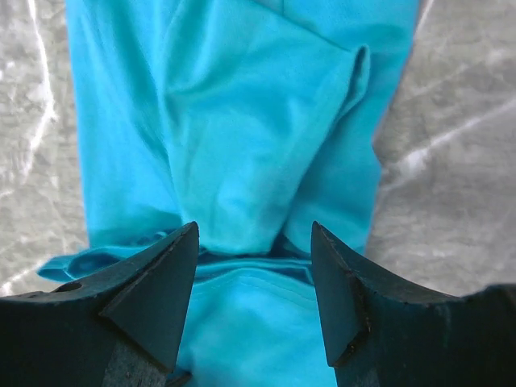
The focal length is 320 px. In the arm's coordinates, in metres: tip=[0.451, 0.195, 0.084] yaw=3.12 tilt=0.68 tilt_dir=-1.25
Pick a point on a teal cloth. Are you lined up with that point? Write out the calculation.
Teal cloth: pixel (230, 114)
Where the gripper would land if it went straight down: (277, 203)
Gap right in the image: about -0.032 m
Gap up in the image: about 0.052 m
Image right, in the arm's axes = (cos(yaw), sin(yaw)) = (cos(3.12), sin(3.12)) = (-1.000, 0.022)
Image up, in the arm's axes = (-sin(yaw), cos(yaw)) = (-0.022, -1.000)
Move = gap right * image right + gap up * image up = -0.032 * (-1.000, 0.022) + 0.052 * (-0.022, -1.000) = (0.031, -0.053) m
New position = tip + move = (0.451, 0.195) + (0.031, -0.053) = (0.482, 0.142) m
Length of the move = sqrt(0.031^2 + (-0.053)^2) = 0.061 m
Lined up (within 0.02 m)? 0.061 >= 0.02, so no
